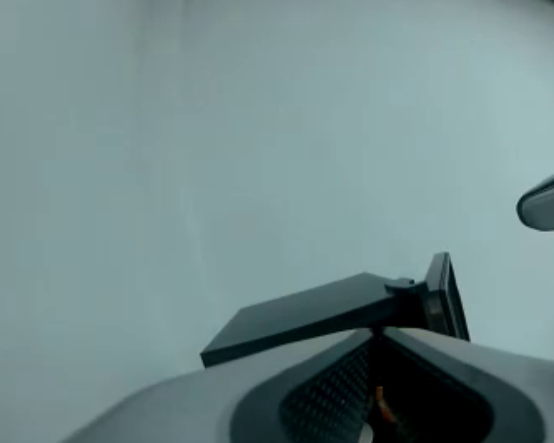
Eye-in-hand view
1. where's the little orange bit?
in the dark opening near the bottom
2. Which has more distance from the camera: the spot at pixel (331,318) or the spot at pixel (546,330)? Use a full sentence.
Of the spot at pixel (546,330) and the spot at pixel (331,318), the more remote from the camera is the spot at pixel (546,330).
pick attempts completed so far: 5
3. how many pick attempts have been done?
5 pick attempts
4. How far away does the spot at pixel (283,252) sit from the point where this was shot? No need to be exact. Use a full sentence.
The spot at pixel (283,252) appears at a camera distance of 33 inches.
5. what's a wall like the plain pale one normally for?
enclosing or dividing a room
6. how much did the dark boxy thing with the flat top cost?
can't tell its price from a photo.
